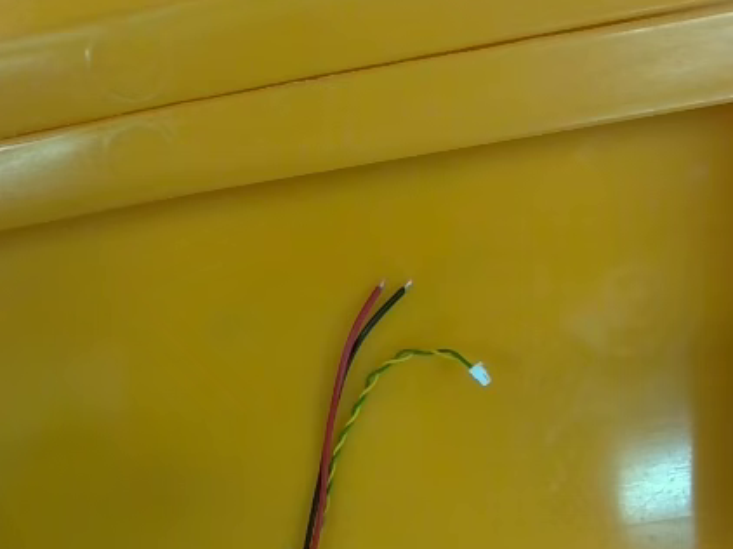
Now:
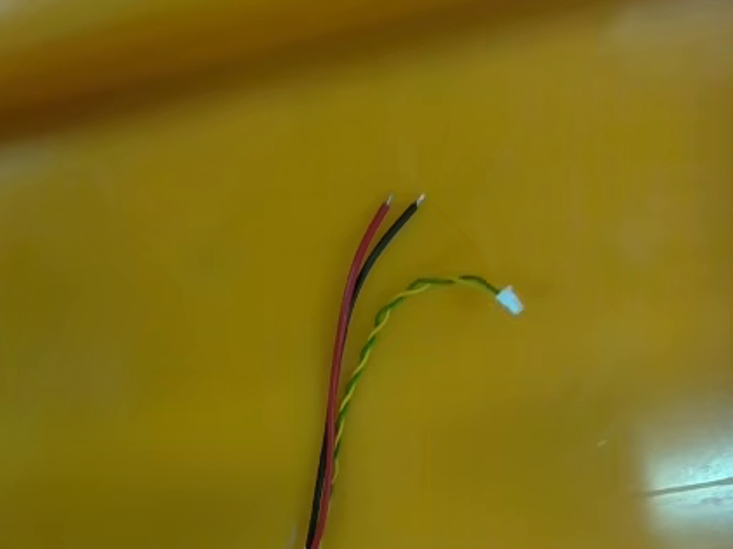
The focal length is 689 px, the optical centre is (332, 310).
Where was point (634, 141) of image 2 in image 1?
[589, 243]
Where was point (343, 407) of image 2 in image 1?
[335, 452]
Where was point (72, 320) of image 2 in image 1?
[104, 372]
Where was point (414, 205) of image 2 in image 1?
[402, 289]
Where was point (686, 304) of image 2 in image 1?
[629, 376]
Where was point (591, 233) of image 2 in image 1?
[551, 316]
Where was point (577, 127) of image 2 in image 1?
[542, 231]
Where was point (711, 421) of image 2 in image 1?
[648, 471]
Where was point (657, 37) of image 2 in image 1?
[610, 161]
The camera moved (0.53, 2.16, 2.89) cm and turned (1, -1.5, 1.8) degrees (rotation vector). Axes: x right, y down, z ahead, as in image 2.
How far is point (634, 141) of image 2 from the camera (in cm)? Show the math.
Match in image 1: (589, 243)
Lens distortion: small
Corrected for the turn = (589, 243) rotated by (-1, 1.5, -1.8) degrees = (607, 246)
Parallax in y = 246 − 141 = 105 px
Pixels from centre = 246 − 310 = -64 px
Depth = (focal length × move down − pixels from centre × move ahead) / parallax = (689 × 2.16 − (-64) × 2.89) / 105 = (1488.24 − (-184.96)) / 105 = 1673.2 / 105 = 15.9 cm
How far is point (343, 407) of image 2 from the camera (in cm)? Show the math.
Match in image 1: (335, 452)
Lens distortion: small
Corrected for the turn = (335, 452) rotated by (-1, 1.5, -1.8) degrees = (358, 464)
Parallax in y = 464 − 407 = 57 px
Pixels from centre = 464 − 310 = 154 px
Depth = (focal length × move down − pixels from centre × move ahead) / parallax = (689 × 2.16 − 154 × 2.89) / 57 = (1488.24 − 445.06) / 57 = 1043.18 / 57 = 18.3 cm
